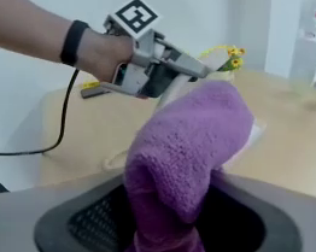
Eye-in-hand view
Question: Now determine: the purple cloth at pixel (176, 176) or point (287, 6), which is farther from the camera?
Answer: point (287, 6)

Question: How far are point (285, 126) and the purple cloth at pixel (176, 176) from each other?
Answer: 20.6 inches

Question: Which lies at the greater depth: point (270, 144) or point (56, 23)?
Answer: point (270, 144)

